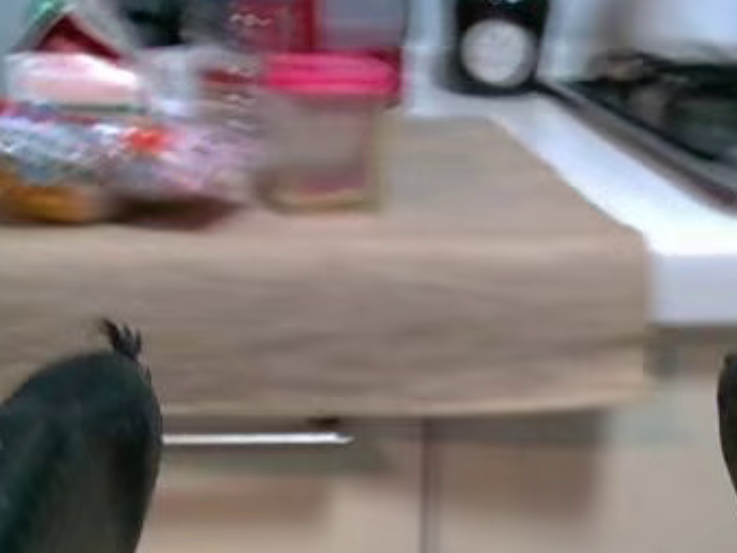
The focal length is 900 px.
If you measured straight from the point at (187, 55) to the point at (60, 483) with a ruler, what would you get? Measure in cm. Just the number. 42.8
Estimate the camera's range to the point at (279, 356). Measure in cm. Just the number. 36.9
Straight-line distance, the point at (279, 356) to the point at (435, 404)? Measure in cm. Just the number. 6.9
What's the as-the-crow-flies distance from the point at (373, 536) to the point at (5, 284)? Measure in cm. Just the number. 20.6
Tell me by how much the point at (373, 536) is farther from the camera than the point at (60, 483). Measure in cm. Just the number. 36.2
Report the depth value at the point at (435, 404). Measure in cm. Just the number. 38.1
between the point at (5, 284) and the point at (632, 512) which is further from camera point at (632, 512)
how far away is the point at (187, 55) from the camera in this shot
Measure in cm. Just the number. 47.1
